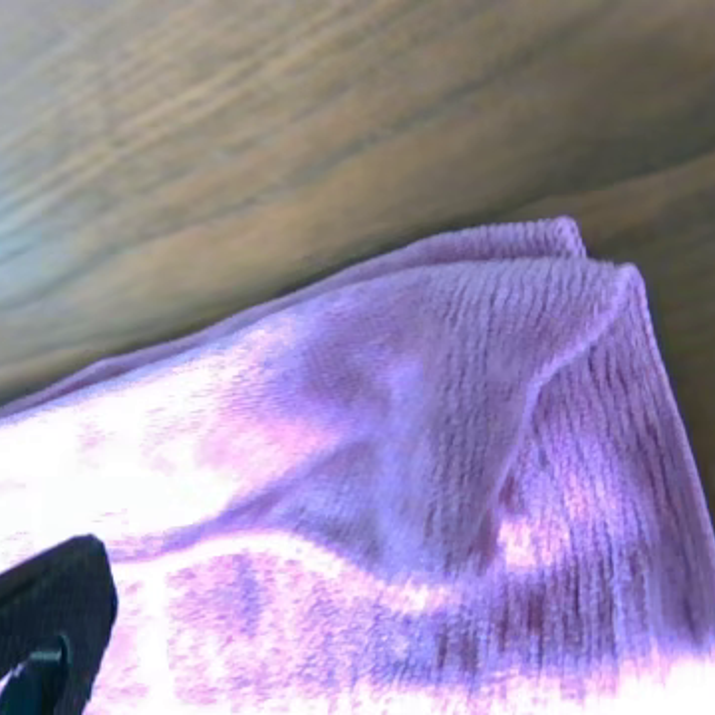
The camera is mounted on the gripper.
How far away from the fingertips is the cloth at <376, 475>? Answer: 4.3 centimeters
